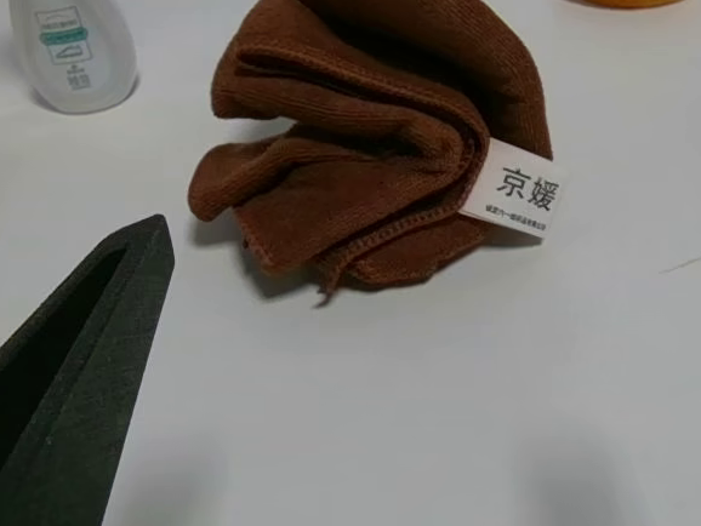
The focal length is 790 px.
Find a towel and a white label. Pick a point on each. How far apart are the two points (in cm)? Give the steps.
Towel: pixel (372, 107), depth: about 24.5 cm
White label: pixel (516, 189), depth: about 26.5 cm
Offset across the image: about 5.3 cm
Depth offset = 26.5 - 24.5 = 2.0 cm
Straight-line distance = sqrt(offset across the image^2 + depth offset^2) = sqrt(5.3^2 + 2.0^2) = 5.7 cm
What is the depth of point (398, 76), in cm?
25.0
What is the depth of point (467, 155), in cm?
25.2
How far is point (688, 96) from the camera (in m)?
0.35
